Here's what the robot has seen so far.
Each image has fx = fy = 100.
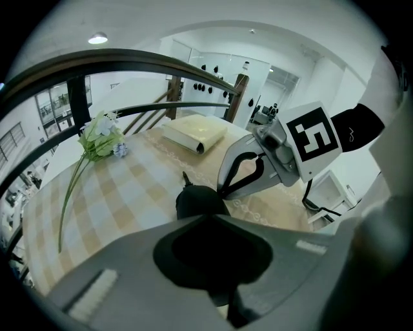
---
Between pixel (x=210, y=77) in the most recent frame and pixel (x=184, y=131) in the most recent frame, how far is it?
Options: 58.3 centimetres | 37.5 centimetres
58.3 centimetres
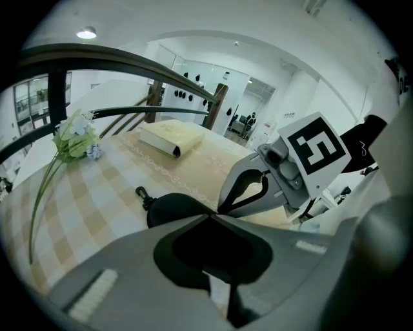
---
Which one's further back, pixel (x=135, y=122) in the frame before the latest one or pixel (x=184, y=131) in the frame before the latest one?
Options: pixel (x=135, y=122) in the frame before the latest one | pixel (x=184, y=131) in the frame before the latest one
pixel (x=135, y=122) in the frame before the latest one
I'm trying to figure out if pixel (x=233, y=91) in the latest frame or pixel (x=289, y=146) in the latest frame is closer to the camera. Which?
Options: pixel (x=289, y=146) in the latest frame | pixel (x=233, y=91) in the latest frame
pixel (x=289, y=146) in the latest frame
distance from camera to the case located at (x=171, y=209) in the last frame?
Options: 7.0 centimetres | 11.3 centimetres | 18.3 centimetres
11.3 centimetres
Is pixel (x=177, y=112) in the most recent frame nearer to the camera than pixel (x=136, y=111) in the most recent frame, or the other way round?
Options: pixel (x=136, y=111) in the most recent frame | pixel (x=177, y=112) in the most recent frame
pixel (x=136, y=111) in the most recent frame
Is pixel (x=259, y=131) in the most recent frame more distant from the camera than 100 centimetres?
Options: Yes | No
Yes
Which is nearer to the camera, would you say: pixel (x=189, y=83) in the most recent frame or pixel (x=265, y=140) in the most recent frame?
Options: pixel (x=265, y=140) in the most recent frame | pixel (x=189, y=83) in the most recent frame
pixel (x=189, y=83) in the most recent frame
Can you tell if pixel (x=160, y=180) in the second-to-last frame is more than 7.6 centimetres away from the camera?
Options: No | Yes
Yes
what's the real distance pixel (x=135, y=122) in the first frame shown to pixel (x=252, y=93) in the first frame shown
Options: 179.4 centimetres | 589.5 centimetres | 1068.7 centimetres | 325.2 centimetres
325.2 centimetres
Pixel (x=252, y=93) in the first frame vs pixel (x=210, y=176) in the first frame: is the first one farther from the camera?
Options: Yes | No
Yes
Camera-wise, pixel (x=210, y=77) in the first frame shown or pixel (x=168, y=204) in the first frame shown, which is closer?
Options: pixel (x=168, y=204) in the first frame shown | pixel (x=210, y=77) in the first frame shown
pixel (x=168, y=204) in the first frame shown
